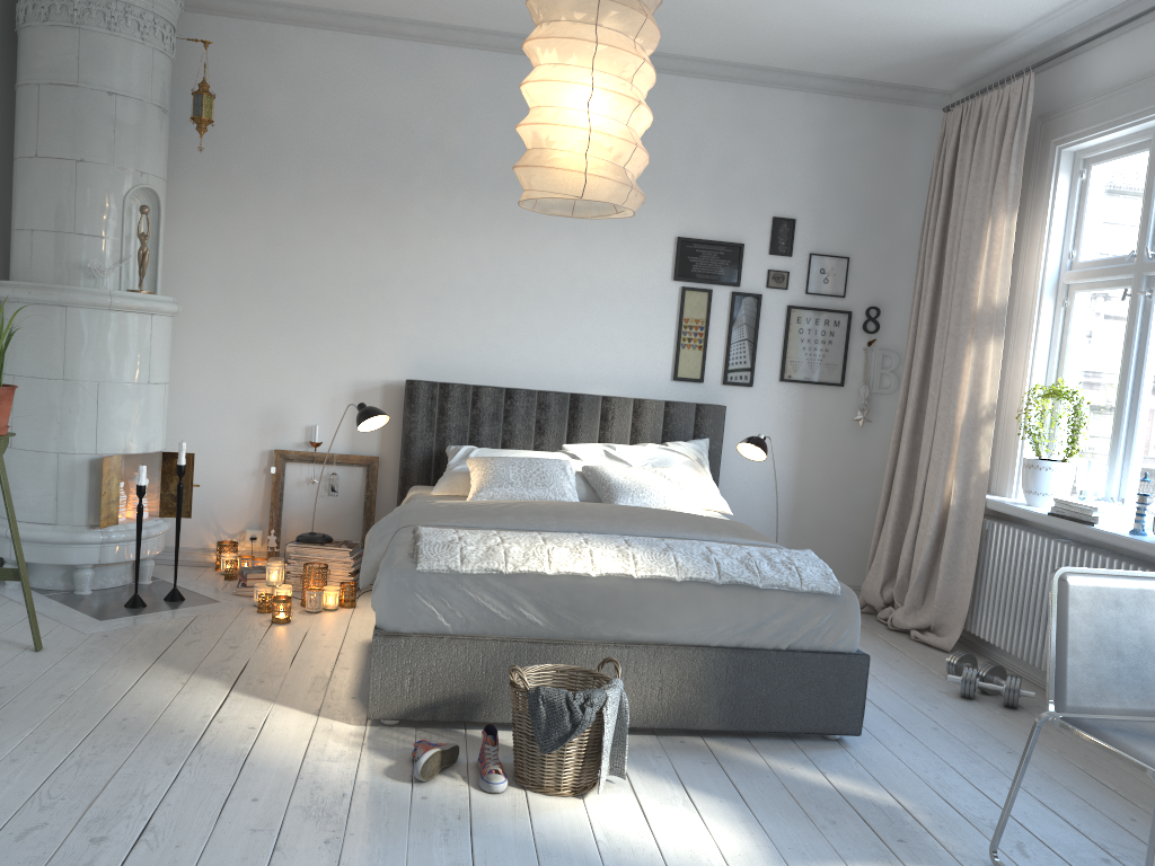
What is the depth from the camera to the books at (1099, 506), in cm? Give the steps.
Edges: (1052, 504), (1135, 511)
True span across the view: about 33.0 cm
Apparent span = sqrt((1135 - 1052)^2 + (511 - 504)^2) = 83 px
Focal length: about 1000 px
Depth = focal length * true span / apparent span = 1000 * 33.0 / 83 = 397.6 cm
